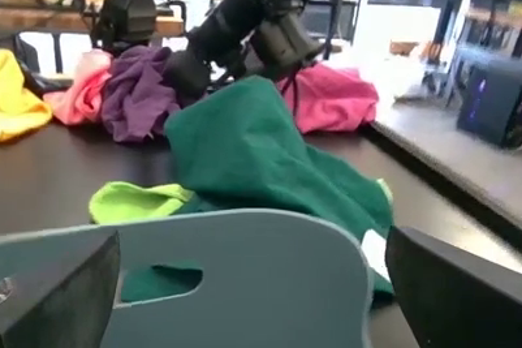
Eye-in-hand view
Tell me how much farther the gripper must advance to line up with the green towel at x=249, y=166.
About 22.5 centimeters
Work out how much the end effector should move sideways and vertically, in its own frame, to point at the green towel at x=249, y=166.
Right by 0.8 centimeters / down by 5.3 centimeters
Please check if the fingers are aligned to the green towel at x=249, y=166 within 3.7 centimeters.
Nope
